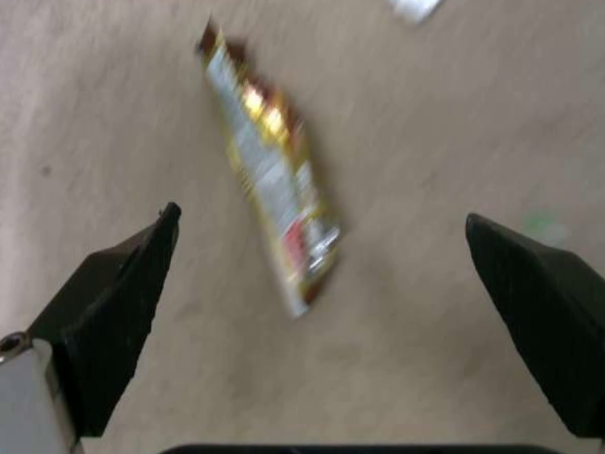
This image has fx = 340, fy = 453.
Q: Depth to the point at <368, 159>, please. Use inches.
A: Around 9.3 in.
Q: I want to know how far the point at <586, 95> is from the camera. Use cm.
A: Around 20.6 cm.
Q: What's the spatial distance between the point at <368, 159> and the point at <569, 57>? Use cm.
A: Around 13.2 cm.
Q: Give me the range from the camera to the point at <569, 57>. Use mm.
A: Around 212 mm.
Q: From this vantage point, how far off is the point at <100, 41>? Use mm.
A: Around 336 mm.
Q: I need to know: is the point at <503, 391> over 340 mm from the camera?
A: No.
